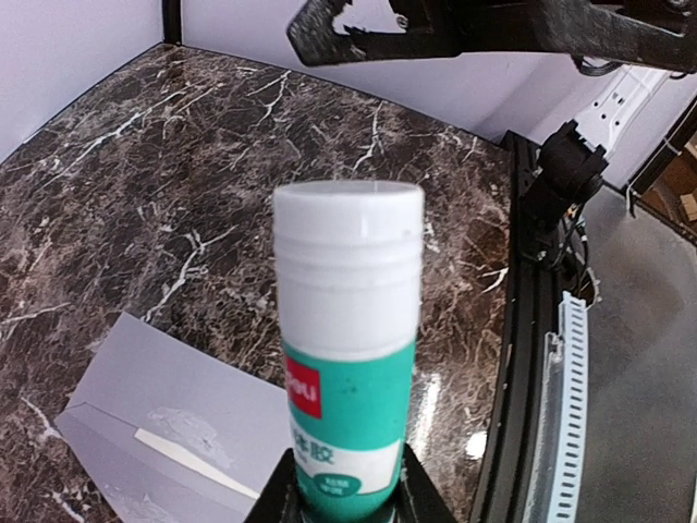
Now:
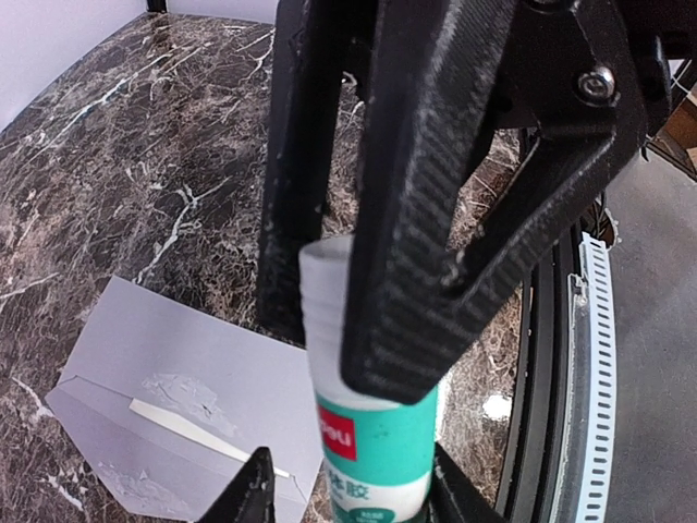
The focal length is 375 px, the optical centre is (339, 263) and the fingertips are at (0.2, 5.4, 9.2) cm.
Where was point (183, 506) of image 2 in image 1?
out of view
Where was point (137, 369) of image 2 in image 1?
[143, 401]
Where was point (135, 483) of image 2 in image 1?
[139, 505]
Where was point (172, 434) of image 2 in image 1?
[174, 463]
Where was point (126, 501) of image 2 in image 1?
[129, 520]
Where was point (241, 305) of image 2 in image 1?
[241, 350]
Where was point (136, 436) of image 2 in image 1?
[140, 462]
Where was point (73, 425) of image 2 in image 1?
[80, 447]
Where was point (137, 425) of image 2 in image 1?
[142, 452]
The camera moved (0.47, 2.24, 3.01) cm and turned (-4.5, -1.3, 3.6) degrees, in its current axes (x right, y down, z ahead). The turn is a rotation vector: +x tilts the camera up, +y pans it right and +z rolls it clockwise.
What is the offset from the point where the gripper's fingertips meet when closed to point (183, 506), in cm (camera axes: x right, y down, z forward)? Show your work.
Match in image 1: out of view, so can't triangulate
Estimated depth ≈ 19.8 cm
Right of the camera ≈ -10.4 cm
Down from the camera ≈ 16.1 cm
Offset = (right, down, depth) - fingertips = (-10.4, 16.1, 19.8) - (0.2, 5.4, 9.2) = (-10.6, 10.7, 10.6) cm
Between the fingers? no
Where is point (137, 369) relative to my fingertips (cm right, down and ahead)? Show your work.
Match in image 1: (143, 401)
Lens distortion: too large to triangulate
Estimated depth ≈ 25.3 cm
Right of the camera ≈ -15.6 cm
Down from the camera ≈ 8.2 cm
Offset = (right, down, depth) - fingertips = (-15.6, 8.2, 25.3) - (0.2, 5.4, 9.2) = (-15.8, 2.8, 16.1) cm
Between the fingers? no
